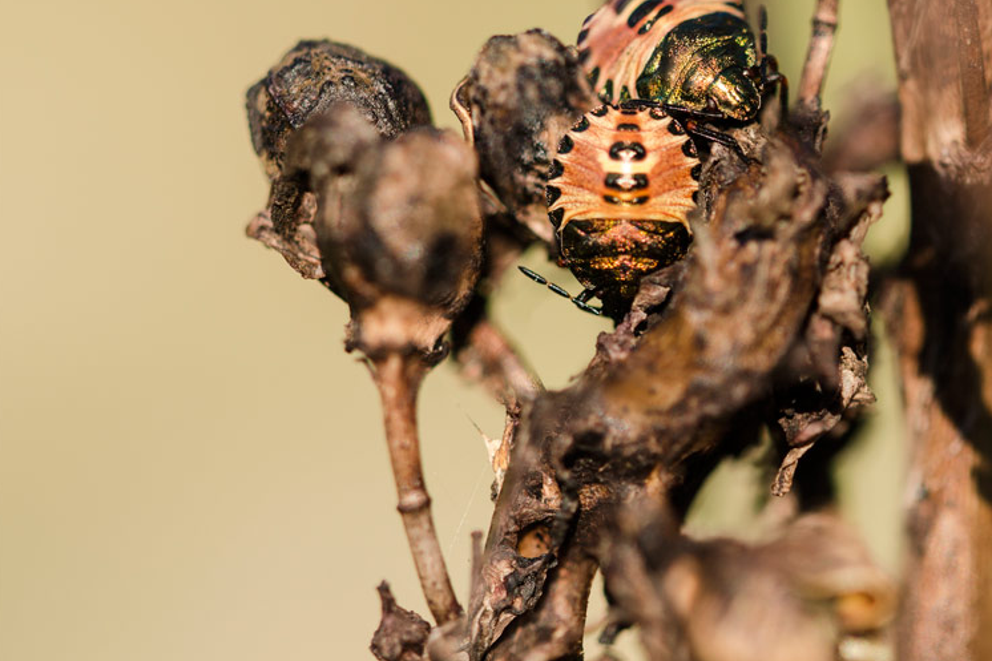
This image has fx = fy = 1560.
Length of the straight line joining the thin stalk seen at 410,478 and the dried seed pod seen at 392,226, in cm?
1.0

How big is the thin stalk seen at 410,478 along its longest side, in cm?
1.0

